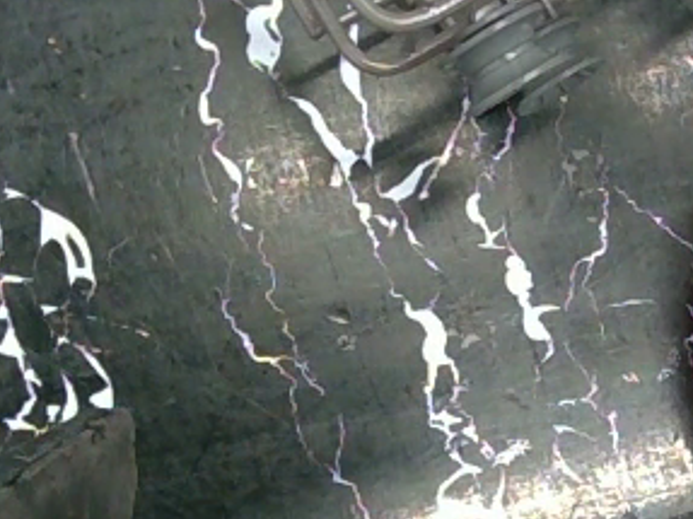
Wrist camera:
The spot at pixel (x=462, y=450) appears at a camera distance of 0.33 metres.
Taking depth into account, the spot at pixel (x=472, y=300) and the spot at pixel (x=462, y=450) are 0.05 metres apart.
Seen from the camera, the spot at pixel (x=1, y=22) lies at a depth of 0.33 metres.
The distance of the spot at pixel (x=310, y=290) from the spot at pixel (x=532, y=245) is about 0.07 metres.
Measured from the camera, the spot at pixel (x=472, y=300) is 0.33 metres away.
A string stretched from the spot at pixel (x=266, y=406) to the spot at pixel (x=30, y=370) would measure 0.07 metres.
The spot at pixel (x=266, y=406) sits 0.33 metres from the camera.
